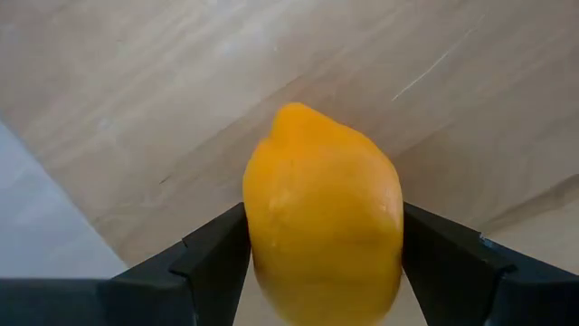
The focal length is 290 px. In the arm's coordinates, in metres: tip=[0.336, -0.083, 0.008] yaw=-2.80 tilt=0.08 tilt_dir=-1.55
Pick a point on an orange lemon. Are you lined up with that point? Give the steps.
Orange lemon: pixel (323, 199)
Going straight down, the gripper lands at: (319, 216)
Gap right in the picture ≈ -0.002 m
Gap up in the picture ≈ 0.018 m
Picture right, in the arm's axes = (cos(yaw), sin(yaw)) = (cos(-2.80), sin(-2.80)) = (-0.942, -0.335)
Picture up, in the arm's axes = (-sin(yaw), cos(yaw)) = (0.335, -0.942)
Move = gap right × picture right + gap up × picture up = -0.002 × (-0.942, -0.335) + 0.018 × (0.335, -0.942) = (0.008, -0.016) m
Target = tip + move = (0.336, -0.083) + (0.008, -0.016) = (0.344, -0.099) m
Length of the move = √(0.008² + (-0.016)²) = 0.018 m
Lined up (within 0.02 m)? 0.018 < 0.02, so yes
